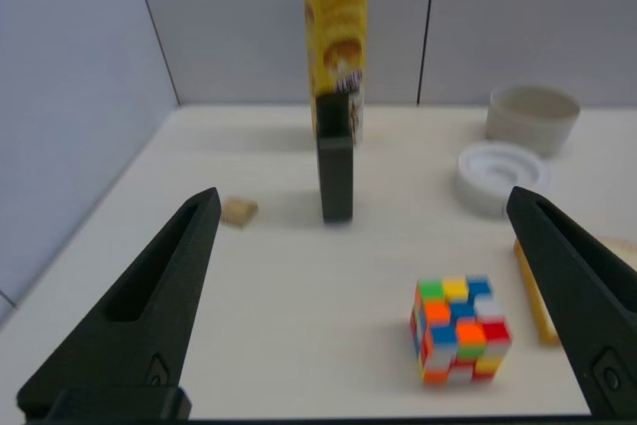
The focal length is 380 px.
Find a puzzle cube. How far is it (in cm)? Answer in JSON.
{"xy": [459, 329], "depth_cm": 26.6}
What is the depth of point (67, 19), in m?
0.409
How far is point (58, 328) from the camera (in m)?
0.339
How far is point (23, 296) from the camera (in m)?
0.369
